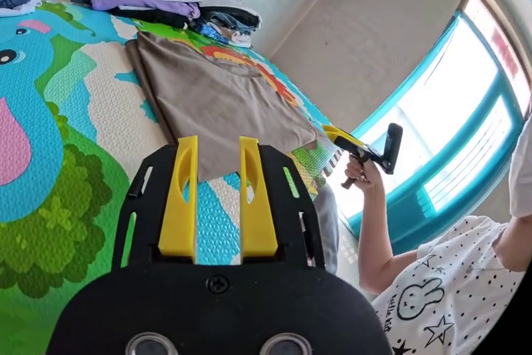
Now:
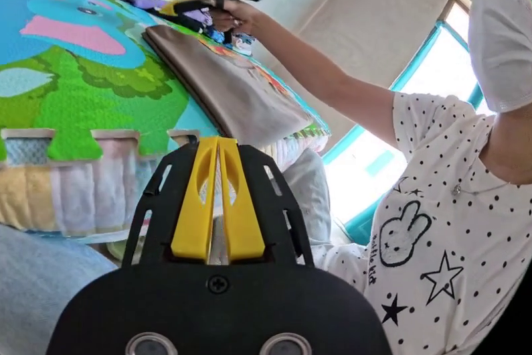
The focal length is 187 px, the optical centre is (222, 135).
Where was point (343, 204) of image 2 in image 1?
[349, 199]
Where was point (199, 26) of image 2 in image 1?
[183, 21]
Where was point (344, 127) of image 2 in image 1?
[356, 120]
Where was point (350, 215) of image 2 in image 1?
[356, 210]
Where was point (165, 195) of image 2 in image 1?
on the gripper
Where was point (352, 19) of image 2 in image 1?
[364, 1]
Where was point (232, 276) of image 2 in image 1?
on the gripper
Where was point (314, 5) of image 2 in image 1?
out of view
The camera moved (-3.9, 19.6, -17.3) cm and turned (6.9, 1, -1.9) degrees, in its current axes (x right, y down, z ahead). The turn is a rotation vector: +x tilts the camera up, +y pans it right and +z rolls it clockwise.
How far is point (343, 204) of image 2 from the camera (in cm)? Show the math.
In image 1: (349, 199)
Lens distortion: too large to triangulate
Depth ≈ 213.3 cm
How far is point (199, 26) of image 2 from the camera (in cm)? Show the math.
In image 1: (183, 21)
Lens distortion: too large to triangulate
Depth ≈ 94.3 cm
